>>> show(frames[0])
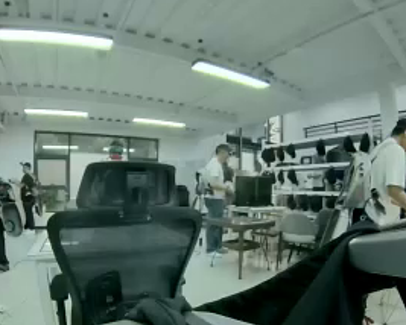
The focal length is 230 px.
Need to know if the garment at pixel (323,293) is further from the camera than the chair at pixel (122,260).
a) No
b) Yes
a
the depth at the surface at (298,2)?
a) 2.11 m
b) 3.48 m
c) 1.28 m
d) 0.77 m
a
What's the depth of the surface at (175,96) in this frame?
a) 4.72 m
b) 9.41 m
a
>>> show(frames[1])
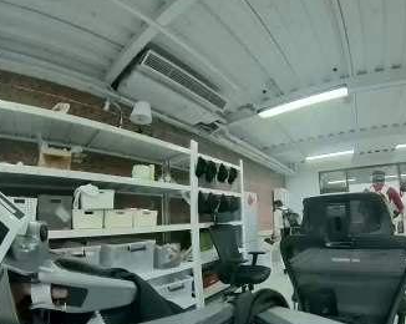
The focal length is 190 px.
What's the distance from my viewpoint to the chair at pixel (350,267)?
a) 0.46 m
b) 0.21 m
a
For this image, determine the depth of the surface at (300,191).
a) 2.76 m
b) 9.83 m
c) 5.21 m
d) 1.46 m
c
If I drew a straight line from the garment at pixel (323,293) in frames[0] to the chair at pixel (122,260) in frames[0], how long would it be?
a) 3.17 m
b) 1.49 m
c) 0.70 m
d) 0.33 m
c
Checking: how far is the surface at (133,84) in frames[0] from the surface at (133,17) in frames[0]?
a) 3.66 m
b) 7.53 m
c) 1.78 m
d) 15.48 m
c
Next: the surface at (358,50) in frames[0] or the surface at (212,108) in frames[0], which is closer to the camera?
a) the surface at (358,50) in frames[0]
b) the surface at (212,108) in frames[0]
a
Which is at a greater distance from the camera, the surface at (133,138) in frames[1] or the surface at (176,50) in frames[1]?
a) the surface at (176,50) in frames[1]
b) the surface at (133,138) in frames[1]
a
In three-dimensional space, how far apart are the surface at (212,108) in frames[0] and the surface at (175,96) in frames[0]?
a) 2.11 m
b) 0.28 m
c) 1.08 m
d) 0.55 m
c
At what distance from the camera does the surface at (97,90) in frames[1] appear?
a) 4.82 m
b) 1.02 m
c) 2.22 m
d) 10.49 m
c
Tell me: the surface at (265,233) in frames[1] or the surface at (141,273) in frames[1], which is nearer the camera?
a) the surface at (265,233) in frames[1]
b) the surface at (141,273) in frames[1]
b
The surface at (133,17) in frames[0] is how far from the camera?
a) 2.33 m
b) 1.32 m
a
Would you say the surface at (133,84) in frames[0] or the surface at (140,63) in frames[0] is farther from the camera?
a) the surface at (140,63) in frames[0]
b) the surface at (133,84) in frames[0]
b
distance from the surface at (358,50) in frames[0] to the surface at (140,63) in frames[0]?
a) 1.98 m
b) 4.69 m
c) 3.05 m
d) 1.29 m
c
